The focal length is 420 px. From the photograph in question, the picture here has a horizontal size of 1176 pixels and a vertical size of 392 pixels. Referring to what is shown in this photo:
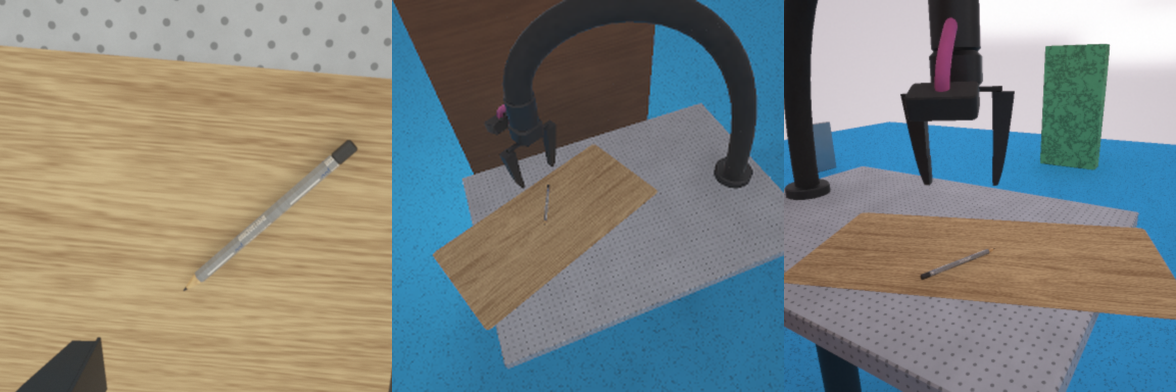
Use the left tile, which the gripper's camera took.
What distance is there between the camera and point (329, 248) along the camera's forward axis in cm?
22.3

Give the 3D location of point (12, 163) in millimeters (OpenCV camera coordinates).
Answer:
(-95, -17, 234)

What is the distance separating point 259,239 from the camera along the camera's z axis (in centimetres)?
22.7

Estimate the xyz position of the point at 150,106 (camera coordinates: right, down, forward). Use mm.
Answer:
(-22, -45, 213)

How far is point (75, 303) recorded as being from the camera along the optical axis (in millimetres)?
256

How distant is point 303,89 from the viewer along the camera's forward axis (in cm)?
19.9

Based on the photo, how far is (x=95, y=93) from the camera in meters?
0.215

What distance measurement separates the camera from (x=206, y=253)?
0.234 metres

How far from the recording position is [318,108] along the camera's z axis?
0.659 ft

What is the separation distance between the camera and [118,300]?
251mm

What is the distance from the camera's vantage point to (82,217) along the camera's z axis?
0.781 ft

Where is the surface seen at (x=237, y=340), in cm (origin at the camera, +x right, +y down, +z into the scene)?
(2.5, 8.7, 24.9)
